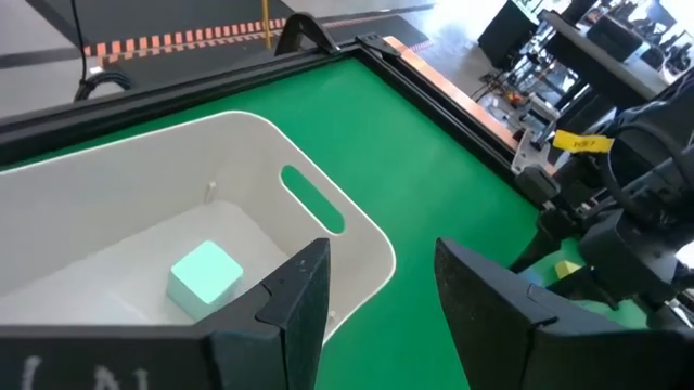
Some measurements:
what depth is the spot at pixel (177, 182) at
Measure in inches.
Close to 8.6 inches.
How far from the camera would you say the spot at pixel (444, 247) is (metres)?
I'd say 0.098 metres.
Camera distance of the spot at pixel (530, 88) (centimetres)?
Somewhere near 352.5 centimetres.
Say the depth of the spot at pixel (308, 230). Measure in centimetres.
Estimated at 23.6 centimetres.
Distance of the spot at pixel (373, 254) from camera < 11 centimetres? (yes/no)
no
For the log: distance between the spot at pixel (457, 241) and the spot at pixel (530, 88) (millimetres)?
Estimated: 3777 millimetres.
